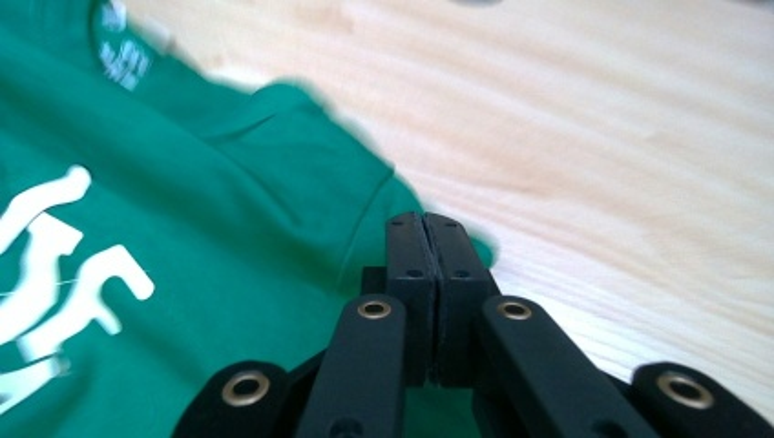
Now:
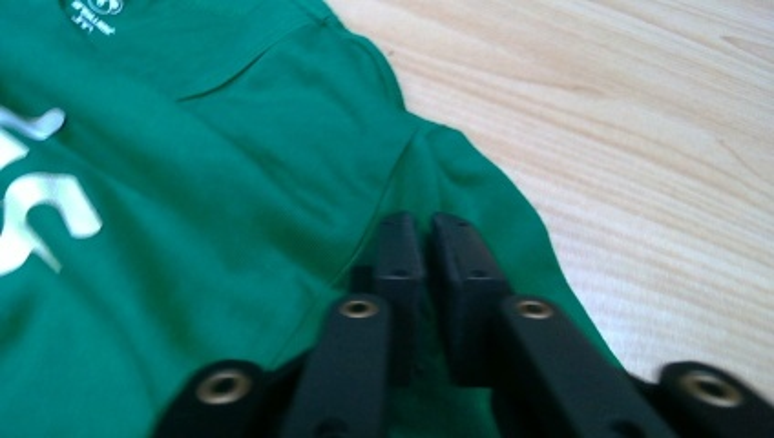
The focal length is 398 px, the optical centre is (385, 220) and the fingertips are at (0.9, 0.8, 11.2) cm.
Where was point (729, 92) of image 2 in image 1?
[653, 189]
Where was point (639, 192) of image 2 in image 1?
[579, 286]
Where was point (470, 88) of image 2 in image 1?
[434, 193]
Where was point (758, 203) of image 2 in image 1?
[679, 293]
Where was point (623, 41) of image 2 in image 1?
[565, 144]
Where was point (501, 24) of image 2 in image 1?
[461, 133]
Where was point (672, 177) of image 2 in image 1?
[607, 272]
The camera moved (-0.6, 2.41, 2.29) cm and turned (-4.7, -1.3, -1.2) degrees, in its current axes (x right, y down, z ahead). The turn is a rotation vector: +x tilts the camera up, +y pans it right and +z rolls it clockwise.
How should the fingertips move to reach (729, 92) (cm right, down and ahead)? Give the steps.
Match in image 1: (653, 189)
Lens distortion: small
Corrected for the turn = (653, 189) rotated by (4.7, 1.3, 1.2) degrees = (670, 161)
Parallax in y = 161 - 92 = 69 px
Pixels from centre = 161 - 220 = -59 px
Depth = (focal length * move down - pixels from centre * move ahead) / parallax = (398 * 2.41 - (-59) * 2.29) / 69 = (959.18 - (-135.11)) / 69 = 1094.29 / 69 = 15.9 cm
Right of the camera: about 13.9 cm
Down from the camera: about -5.2 cm
Offset = (right, down, depth) - fingertips = (13.9, -5.2, 15.9) - (0.9, 0.8, 11.2) = (13.0, -6.0, 4.7) cm
Between the fingers? no
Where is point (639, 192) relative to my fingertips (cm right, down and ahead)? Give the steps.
Match in image 1: (579, 286)
Lens distortion: small
Corrected for the turn = (579, 286) rotated by (4.7, 1.3, 1.2) degrees = (587, 258)
Parallax in y = 258 - 192 = 66 px
Pixels from centre = 258 - 220 = 38 px
Depth = (focal length * move down - pixels from centre * move ahead) / parallax = (398 * 2.41 - 38 * 2.29) / 66 = (959.18 - 87.02) / 66 = 872.16 / 66 = 13.2 cm
Right of the camera = (x - centre x) * depth / focal length = (639 - 385) * 13.2 / 398 = 8.4 cm
Down from the camera = (y - centre y) * depth / focal length = (192 - 220) * 13.2 / 398 = -0.9 cm
Offset = (right, down, depth) - fingertips = (8.4, -0.9, 13.2) - (0.9, 0.8, 11.2) = (7.5, -1.7, 2.0) cm
Between the fingers? no
